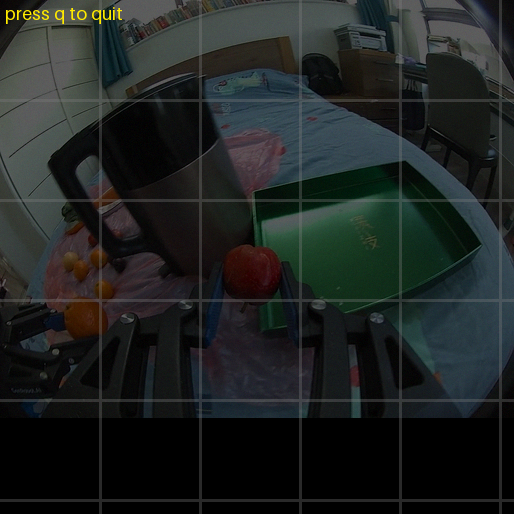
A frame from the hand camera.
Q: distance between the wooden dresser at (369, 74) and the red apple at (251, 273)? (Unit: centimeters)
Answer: 176.1 cm
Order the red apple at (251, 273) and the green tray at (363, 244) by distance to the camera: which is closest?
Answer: The red apple
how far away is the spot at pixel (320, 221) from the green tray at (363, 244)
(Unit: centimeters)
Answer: 7.3 cm
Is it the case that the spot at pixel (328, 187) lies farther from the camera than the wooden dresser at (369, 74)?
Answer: No
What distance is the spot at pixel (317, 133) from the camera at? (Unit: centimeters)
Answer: 51.6 cm
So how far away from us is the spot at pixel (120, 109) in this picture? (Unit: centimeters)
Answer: 11.5 cm
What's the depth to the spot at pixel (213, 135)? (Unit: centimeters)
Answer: 17.9 cm
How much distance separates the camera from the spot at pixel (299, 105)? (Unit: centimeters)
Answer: 85.4 cm
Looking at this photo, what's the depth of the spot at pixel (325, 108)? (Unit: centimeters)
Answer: 74.5 cm
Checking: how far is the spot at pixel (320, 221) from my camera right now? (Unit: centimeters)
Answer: 27.6 cm
